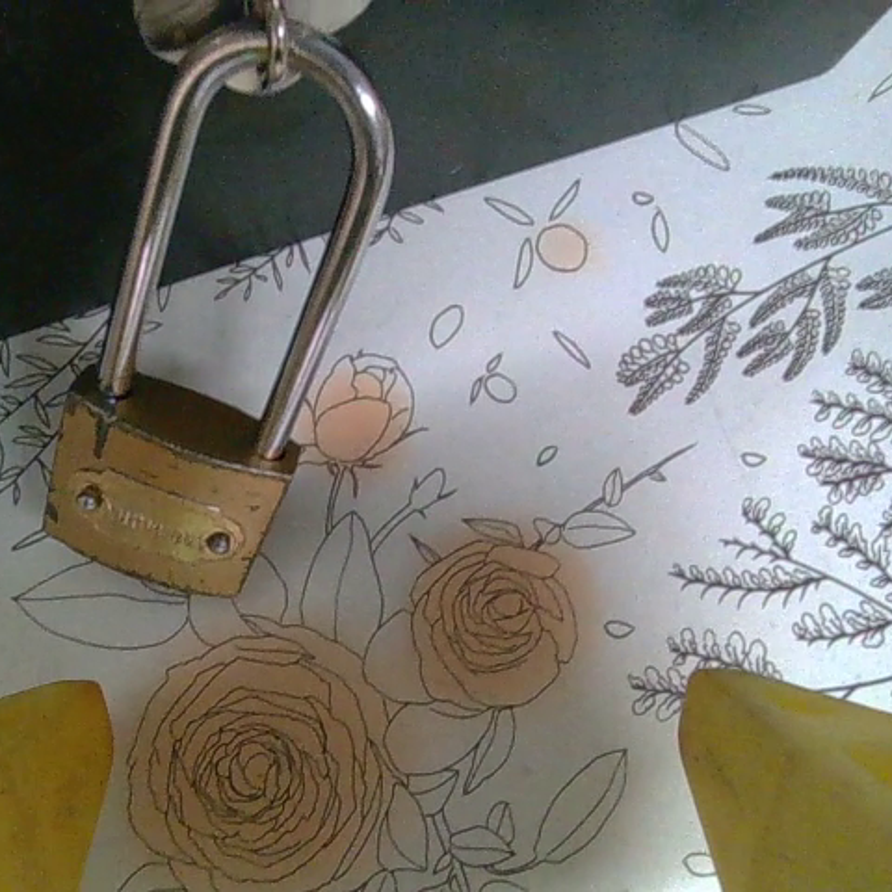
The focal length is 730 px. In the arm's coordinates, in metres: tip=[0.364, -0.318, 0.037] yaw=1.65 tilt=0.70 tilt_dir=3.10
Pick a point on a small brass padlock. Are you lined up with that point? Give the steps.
Small brass padlock: at (171, 502)
Spot straight below the gripper: (383, 698)
Error right in the picture: about -0.029 m
Error up in the picture: about 0.026 m
Picture right, in the arm's axes = (cos(yaw), sin(yaw)) = (cos(1.65), sin(1.65)) = (-0.079, 0.997)
Picture up, in the arm's axes = (-sin(yaw), cos(yaw)) = (-0.997, -0.079)
Move = error right * picture right + error up * picture up = -0.029 * (-0.079, 0.997) + 0.026 * (-0.997, -0.079) = (-0.024, -0.031) m
Goal = tip + move = (0.364, -0.318) + (-0.024, -0.031) = (0.340, -0.349) m
Length of the move = sqrt((-0.024)^2 + (-0.031)^2) = 0.039 m
Lined up (within 0.02 m)? 0.039 >= 0.02, so no
